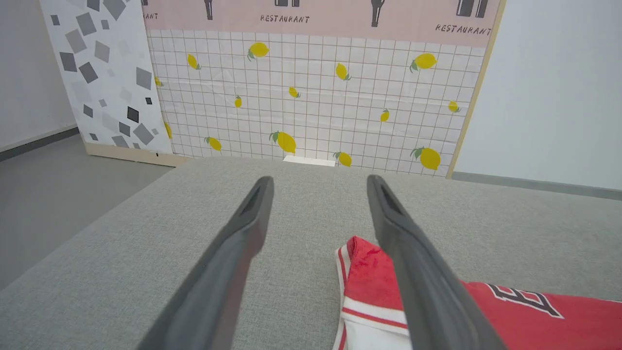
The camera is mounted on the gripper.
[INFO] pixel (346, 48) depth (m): 0.819
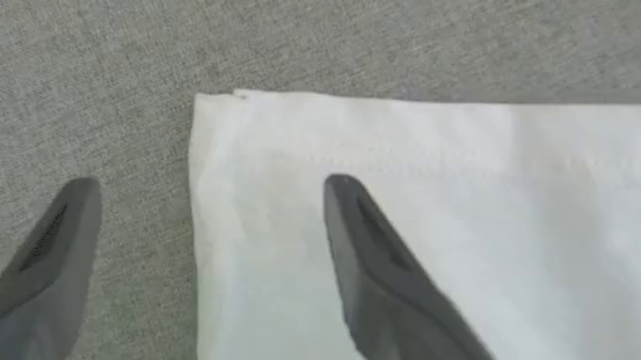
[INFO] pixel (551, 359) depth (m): 0.142
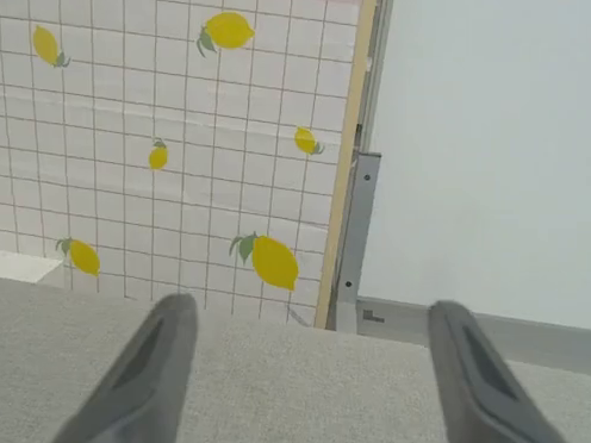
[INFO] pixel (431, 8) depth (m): 0.992
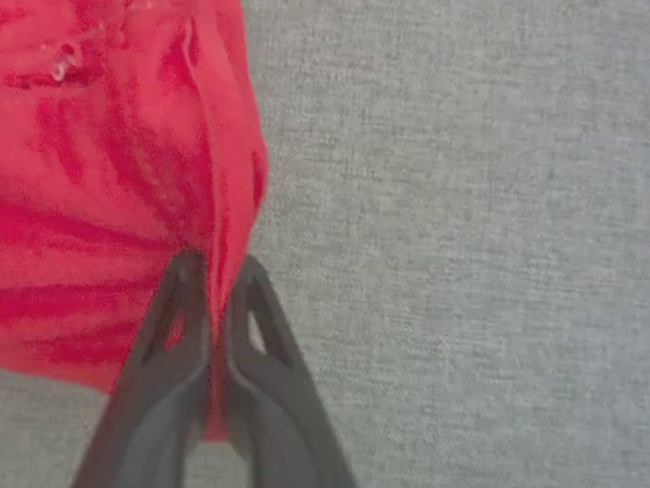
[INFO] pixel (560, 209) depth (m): 0.165
